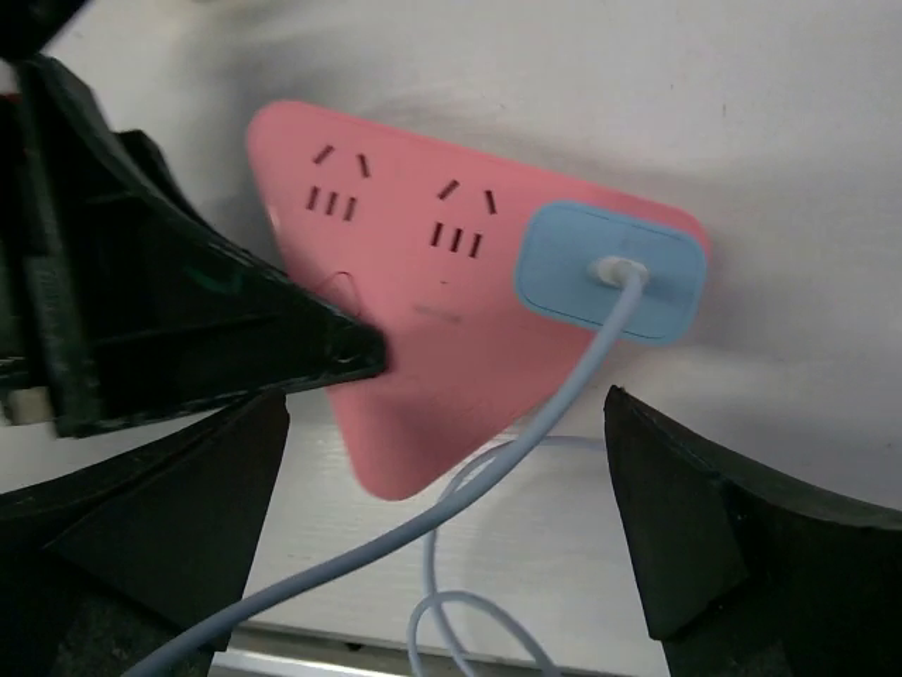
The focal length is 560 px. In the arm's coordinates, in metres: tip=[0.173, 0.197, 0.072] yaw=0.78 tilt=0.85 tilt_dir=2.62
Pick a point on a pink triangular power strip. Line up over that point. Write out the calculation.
Pink triangular power strip: pixel (399, 224)
Where the gripper would land: (475, 387)
Gap right in the image ≈ -0.024 m
Gap up in the image ≈ 0.052 m
Image right, in the arm's axes = (cos(yaw), sin(yaw)) = (cos(0.78), sin(0.78)) = (0.711, 0.703)
Image up, in the arm's axes = (-sin(yaw), cos(yaw)) = (-0.703, 0.711)
Move = gap right × image right + gap up × image up = -0.024 × (0.711, 0.703) + 0.052 × (-0.703, 0.711) = (-0.054, 0.020) m
New position = tip + move = (0.173, 0.197) + (-0.054, 0.020) = (0.119, 0.217) m
Length of the move = √((-0.054)² + 0.020²) = 0.058 m
Lined up before the move (within 0.02 m)? 0.058 ≥ 0.02, so no
